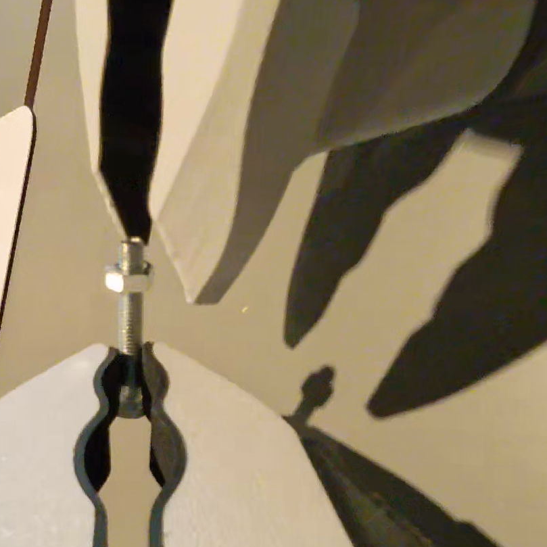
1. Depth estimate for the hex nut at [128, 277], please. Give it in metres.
0.117
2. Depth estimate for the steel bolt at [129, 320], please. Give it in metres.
0.121
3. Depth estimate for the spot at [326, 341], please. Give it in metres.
0.169
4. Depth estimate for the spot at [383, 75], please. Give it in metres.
0.100
